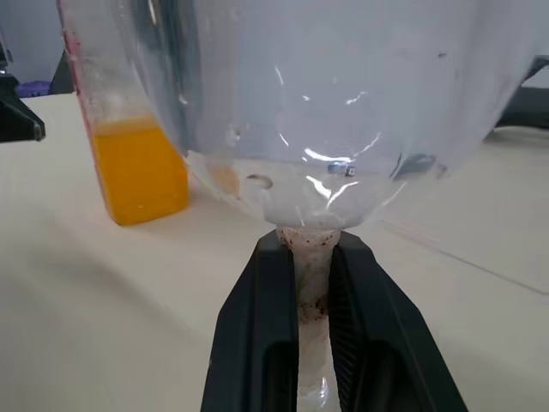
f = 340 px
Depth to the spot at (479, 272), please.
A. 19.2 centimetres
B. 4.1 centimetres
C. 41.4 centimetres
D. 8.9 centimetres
A
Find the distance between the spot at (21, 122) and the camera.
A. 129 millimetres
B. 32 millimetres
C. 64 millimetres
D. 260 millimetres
A
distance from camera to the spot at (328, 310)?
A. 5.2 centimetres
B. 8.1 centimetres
B
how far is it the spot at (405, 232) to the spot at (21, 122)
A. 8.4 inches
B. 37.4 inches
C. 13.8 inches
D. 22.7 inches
A
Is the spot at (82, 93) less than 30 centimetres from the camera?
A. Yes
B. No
A
